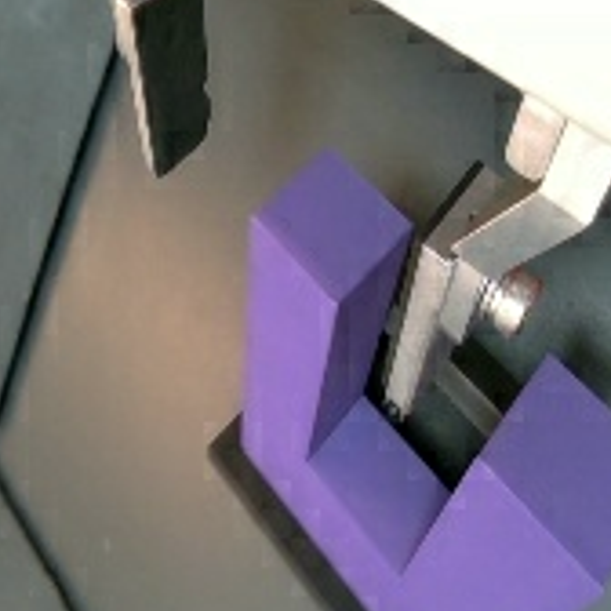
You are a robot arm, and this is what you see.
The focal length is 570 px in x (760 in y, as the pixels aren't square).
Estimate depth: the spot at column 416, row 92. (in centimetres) About 22.3 centimetres.
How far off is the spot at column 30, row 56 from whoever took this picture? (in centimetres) About 27.6 centimetres.
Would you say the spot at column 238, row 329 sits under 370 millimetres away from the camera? Yes.
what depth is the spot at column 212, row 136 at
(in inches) About 10.4 inches.
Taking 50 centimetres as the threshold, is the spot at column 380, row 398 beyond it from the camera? No.
